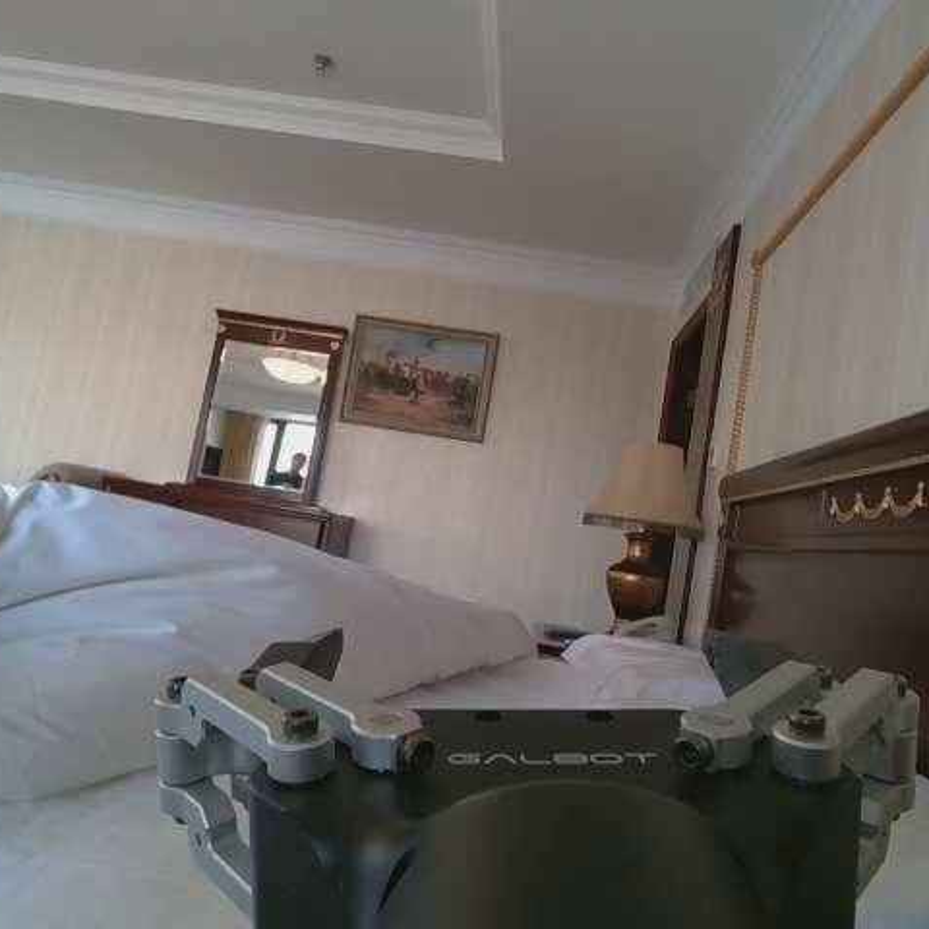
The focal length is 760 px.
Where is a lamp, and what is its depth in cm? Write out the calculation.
Position in the image: (641, 502)
Opposite edges: (623, 449), (662, 603)
Size in the image = √((662 − 623)² + (603 − 449)²) = 159 px
True size ≈ 56.4 cm
Depth = focal length × true size ÷ size in the image = 760 × 56.4 ÷ 159 = 269.6 cm
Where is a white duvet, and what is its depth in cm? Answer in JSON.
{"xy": [43, 604], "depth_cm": 83.0}
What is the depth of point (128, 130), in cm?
345.6
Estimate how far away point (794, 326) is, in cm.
206.5
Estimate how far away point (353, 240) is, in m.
4.157
